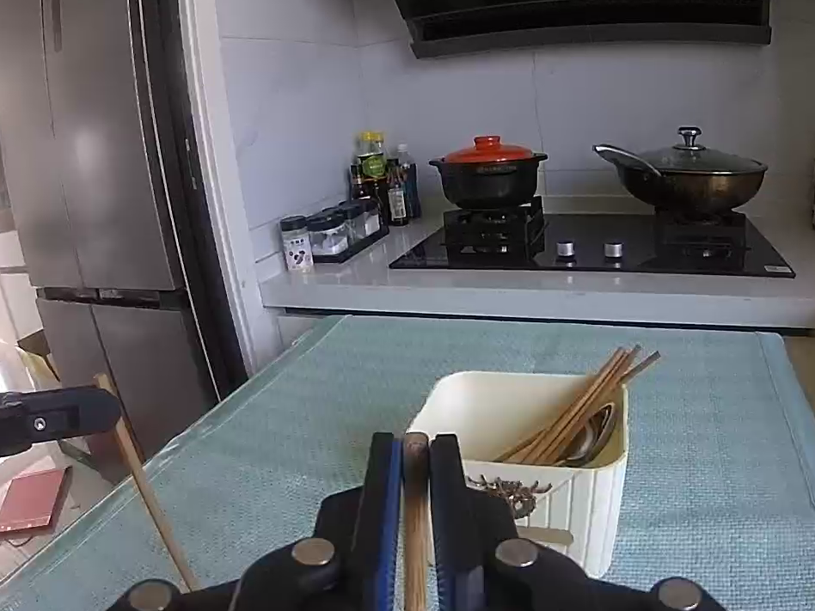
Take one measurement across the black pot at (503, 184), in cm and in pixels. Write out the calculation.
Physical size ≈ 20.2 cm
Edge pixels: (441, 185), (537, 179)
Size in the image = √((537 − 441)² + (185 − 179)²) = 96 px
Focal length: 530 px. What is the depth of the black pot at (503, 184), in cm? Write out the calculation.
Distance from the camera = focal length × physical size ÷ size in the image = 530 × 20.2 ÷ 96 = 111.5 cm
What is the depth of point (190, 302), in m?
1.066
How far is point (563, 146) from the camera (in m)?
1.264
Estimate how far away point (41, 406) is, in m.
0.172
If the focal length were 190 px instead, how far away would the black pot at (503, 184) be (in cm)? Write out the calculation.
Distance from the camera = focal length × physical size ÷ size in the image = 190 × 20.2 ÷ 96 = 40.0 cm
